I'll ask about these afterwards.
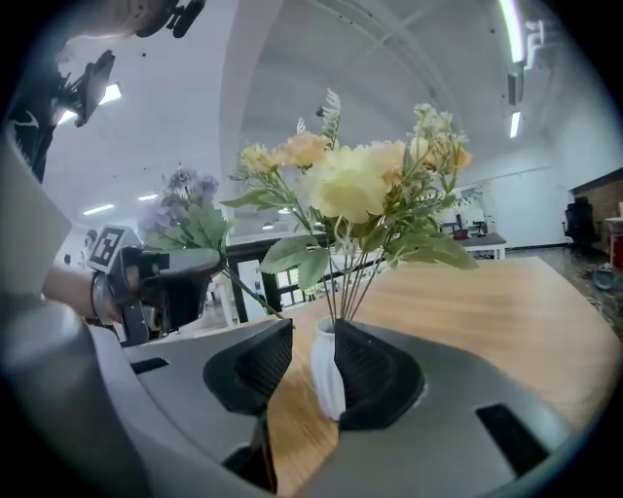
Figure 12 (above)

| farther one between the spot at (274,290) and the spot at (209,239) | spot at (274,290) |
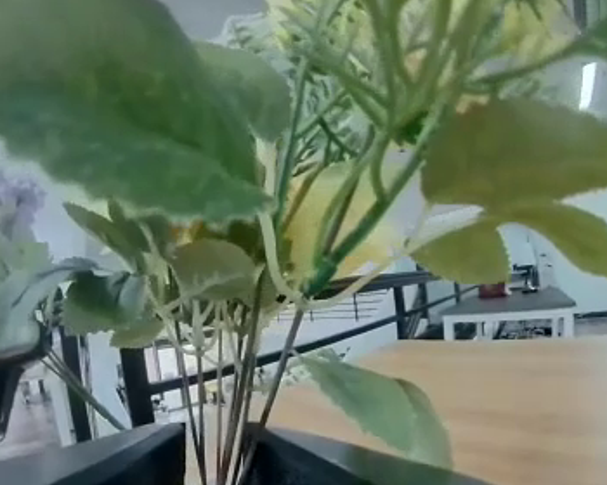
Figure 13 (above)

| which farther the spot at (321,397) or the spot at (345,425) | spot at (321,397) |
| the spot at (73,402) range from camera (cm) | 36.3 |
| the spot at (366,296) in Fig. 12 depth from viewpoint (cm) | 50.6 |
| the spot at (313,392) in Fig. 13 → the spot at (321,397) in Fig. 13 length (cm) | 3.6 |
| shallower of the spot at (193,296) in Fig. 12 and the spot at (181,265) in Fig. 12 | spot at (181,265) in Fig. 12 |
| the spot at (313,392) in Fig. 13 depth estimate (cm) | 52.5 |
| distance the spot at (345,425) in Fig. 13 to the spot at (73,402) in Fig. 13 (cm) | 59.2 |
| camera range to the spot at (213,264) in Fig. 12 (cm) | 16.5 |
